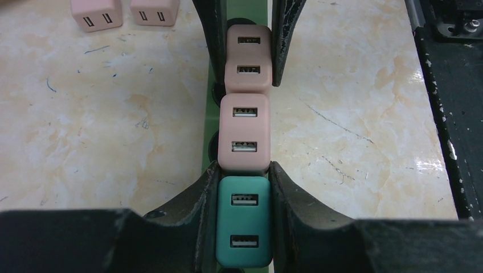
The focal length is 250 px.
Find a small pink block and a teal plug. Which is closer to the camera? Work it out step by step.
Small pink block: at (96, 13), depth ≈ 23.7 cm
Teal plug: at (244, 221), depth ≈ 10.9 cm
Comparison: 10.9 < 23.7
Answer: teal plug
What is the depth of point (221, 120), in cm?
12.4
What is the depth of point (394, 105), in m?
0.233
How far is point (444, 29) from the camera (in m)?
0.261
